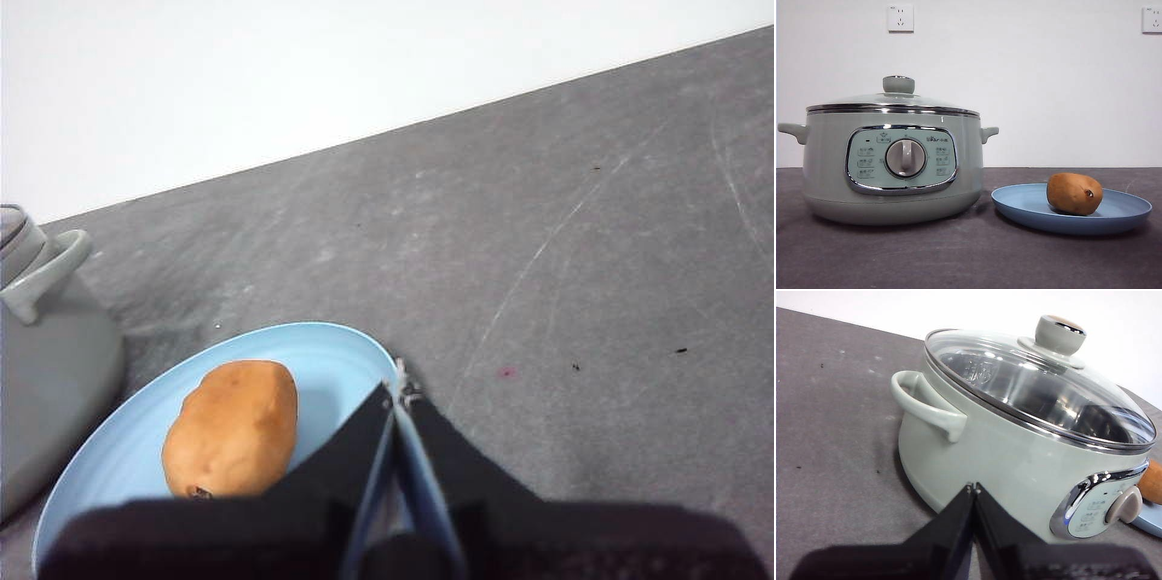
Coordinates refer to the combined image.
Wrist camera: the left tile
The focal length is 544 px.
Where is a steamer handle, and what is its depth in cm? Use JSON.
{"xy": [42, 272], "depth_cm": 30.9}
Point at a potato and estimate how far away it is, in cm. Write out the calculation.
Pixel: (233, 427)
Opposite edges: (169, 428), (296, 428)
Size in pixels = 296 − 169 = 127 px
Real size ≈ 6.0 cm
Depth = focal length × real size / size in pixels = 544 × 6.0 / 127 = 25.7 cm
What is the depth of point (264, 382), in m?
0.281
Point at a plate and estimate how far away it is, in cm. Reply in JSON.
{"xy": [339, 356], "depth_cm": 35.1}
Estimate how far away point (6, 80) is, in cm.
78.0
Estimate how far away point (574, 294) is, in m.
0.347
